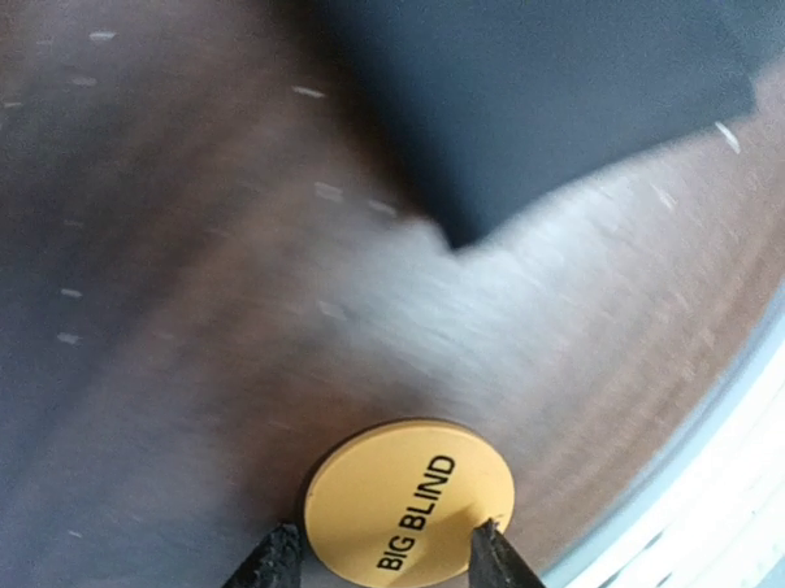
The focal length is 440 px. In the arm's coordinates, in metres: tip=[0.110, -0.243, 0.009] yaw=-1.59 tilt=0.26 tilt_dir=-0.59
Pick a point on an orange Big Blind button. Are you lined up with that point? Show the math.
Orange Big Blind button: pixel (397, 500)
Where the gripper would land: (385, 546)
Error right in the image ≈ 0.002 m
Error up in the image ≈ 0.015 m
Image right, in the arm's axes = (cos(yaw), sin(yaw)) = (cos(-1.59), sin(-1.59)) = (-0.019, -1.000)
Image up, in the arm's axes = (-sin(yaw), cos(yaw)) = (1.000, -0.019)
Move = error right × image right + error up × image up = 0.002 × (-0.019, -1.000) + 0.015 × (1.000, -0.019) = (0.015, -0.002) m
New position = tip + move = (0.110, -0.243) + (0.015, -0.002) = (0.125, -0.245) m
Distance to move = √(0.015² + (-0.002)²) = 0.015 m
Lined up (within 0.02 m)? 0.015 < 0.02, so yes
